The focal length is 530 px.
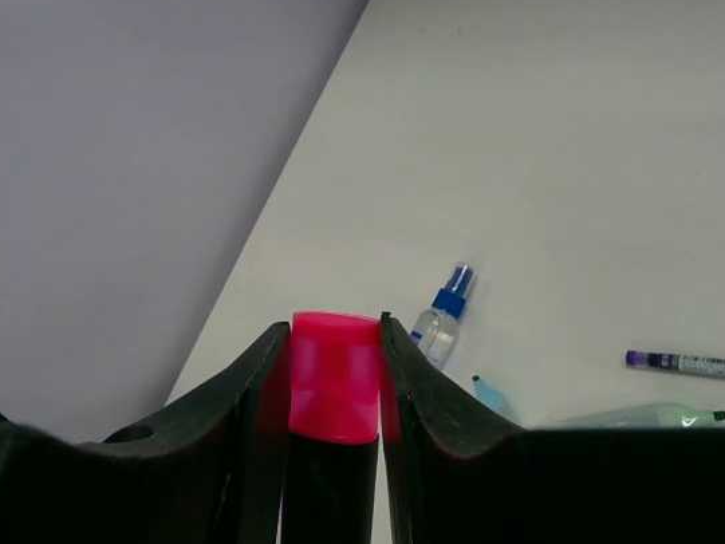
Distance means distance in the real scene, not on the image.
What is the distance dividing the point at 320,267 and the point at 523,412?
25.4 centimetres

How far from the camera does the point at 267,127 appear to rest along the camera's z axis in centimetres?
64.5

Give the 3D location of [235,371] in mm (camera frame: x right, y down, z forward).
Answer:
(-25, 20, 105)

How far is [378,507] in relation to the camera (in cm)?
38.8

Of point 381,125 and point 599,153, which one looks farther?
point 381,125

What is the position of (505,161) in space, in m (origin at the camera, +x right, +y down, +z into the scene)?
(0.118, -0.091, 0.438)

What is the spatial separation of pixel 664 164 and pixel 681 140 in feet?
0.065

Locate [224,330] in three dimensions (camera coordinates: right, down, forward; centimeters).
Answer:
(-15.6, 6.6, 59.8)

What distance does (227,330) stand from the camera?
0.596 m

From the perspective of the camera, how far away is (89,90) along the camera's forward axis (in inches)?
20.13

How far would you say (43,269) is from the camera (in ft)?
1.721

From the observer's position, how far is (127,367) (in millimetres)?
606

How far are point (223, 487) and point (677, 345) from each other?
0.314 metres

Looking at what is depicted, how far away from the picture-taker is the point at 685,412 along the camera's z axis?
285mm

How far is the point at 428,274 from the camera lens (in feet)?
1.462

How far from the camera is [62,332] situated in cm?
55.0

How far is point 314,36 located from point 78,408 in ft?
1.702

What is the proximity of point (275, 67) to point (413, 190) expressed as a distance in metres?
0.269

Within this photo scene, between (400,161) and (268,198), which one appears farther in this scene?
(268,198)

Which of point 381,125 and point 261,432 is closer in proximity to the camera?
point 261,432

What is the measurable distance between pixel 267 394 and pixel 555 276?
0.314m

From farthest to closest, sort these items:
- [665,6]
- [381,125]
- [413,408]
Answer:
[381,125] → [665,6] → [413,408]

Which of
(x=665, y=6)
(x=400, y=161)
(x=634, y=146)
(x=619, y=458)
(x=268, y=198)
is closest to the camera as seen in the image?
(x=619, y=458)
